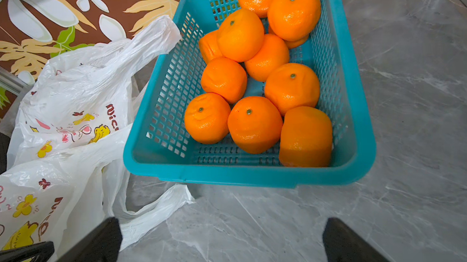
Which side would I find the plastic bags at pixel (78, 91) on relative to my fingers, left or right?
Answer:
left
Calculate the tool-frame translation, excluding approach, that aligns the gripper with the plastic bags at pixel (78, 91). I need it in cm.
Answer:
left: 25.2 centimeters, then down: 4.9 centimeters
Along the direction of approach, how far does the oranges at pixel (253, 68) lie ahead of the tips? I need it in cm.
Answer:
about 26.9 centimeters
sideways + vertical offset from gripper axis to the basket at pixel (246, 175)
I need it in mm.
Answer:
right: 22 millimeters, then down: 49 millimeters
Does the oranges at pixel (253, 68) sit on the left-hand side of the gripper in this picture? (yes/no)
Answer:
no
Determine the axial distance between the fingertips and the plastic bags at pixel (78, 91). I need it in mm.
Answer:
about 278 millimeters
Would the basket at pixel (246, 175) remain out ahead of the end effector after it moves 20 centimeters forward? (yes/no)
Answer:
no
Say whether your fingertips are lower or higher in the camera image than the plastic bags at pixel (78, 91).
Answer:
lower
